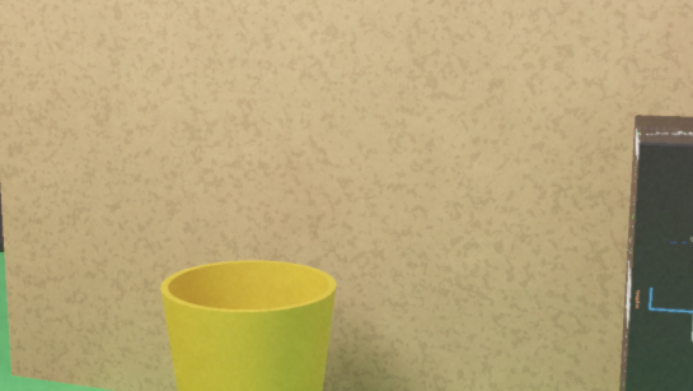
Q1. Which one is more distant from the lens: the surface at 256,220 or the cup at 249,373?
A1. surface at 256,220

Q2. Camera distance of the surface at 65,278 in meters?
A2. 0.645

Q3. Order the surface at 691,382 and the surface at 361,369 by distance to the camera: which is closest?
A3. surface at 691,382

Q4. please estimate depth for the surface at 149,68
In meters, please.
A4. 0.603

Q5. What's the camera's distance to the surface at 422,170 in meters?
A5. 0.569

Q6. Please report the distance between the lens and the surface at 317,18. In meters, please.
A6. 0.570

